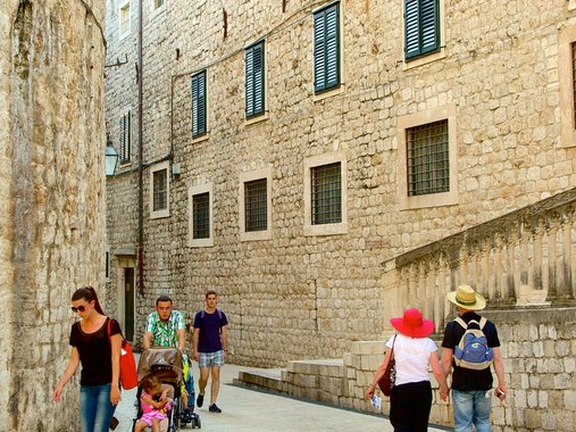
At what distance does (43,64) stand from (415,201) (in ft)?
25.4

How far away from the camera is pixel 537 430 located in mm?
9494

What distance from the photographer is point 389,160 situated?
15.7m

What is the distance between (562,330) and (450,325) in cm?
208

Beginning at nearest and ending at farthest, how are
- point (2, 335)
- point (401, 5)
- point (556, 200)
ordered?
point (2, 335) < point (556, 200) < point (401, 5)

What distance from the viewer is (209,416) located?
11873 mm

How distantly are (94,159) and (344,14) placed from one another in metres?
8.26

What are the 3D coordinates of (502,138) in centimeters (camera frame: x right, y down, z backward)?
(312, -113, -1298)

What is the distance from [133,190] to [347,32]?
1225 cm

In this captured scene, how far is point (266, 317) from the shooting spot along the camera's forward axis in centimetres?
1965

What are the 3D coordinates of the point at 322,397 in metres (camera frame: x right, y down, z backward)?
(0.51, 2.74, -13.47)

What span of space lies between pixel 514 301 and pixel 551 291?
0.50 meters

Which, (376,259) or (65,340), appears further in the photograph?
(376,259)

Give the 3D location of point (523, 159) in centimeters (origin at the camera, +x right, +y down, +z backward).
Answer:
(331, -79, -1260)

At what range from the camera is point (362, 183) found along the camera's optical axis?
16.4m

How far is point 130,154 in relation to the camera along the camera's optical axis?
27.6 metres

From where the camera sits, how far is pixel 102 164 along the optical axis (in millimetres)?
10622

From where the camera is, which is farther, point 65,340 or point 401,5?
point 401,5

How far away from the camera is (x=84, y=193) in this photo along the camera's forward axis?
9765 mm

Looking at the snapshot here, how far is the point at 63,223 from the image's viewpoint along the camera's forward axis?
9117mm

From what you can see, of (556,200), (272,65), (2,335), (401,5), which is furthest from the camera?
(272,65)

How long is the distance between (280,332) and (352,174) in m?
4.30

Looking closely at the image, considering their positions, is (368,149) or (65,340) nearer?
(65,340)
